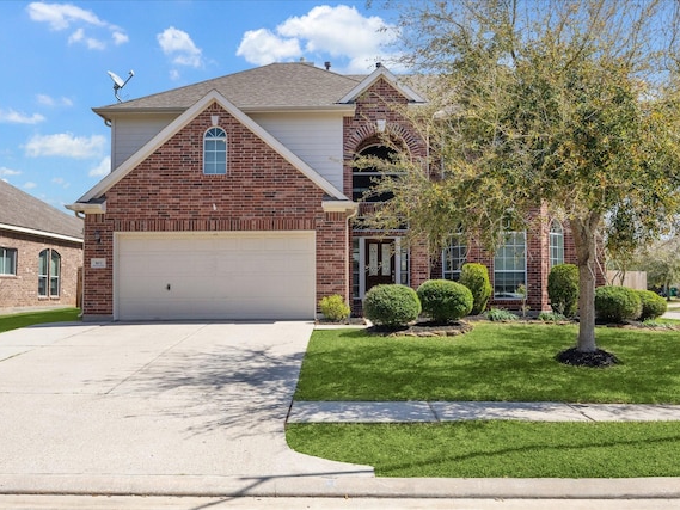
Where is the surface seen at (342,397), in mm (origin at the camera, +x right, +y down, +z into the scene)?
(33, 1954, 7687)

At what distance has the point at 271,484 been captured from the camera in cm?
491

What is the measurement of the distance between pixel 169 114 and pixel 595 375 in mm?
14127

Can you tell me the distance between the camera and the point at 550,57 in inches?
316

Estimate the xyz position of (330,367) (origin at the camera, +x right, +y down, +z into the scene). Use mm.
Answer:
(-162, 1894, 9438)

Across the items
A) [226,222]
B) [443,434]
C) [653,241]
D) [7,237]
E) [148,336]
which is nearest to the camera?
[443,434]

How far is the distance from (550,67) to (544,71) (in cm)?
20

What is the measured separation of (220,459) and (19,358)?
6.64 metres

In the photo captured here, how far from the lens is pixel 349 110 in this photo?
666 inches

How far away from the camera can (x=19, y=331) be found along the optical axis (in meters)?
13.5

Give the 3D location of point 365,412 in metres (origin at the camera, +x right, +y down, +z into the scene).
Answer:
(0.31, 1.96, 6.95)

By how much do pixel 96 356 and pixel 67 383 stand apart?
2049 millimetres

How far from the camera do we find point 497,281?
17.1 metres

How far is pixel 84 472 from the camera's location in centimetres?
514

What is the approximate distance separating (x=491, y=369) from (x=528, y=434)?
10.7 feet

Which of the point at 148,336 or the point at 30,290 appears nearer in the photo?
the point at 148,336

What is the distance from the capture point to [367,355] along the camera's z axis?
10.4 m

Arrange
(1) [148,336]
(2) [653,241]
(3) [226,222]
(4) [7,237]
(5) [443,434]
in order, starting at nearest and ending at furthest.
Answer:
1. (5) [443,434]
2. (2) [653,241]
3. (1) [148,336]
4. (3) [226,222]
5. (4) [7,237]

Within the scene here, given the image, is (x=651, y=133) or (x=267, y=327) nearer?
(x=651, y=133)

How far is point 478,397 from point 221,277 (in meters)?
9.34

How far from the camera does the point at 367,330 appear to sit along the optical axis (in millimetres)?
13070

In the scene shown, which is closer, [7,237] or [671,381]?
[671,381]

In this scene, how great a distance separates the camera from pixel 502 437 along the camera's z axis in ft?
19.6
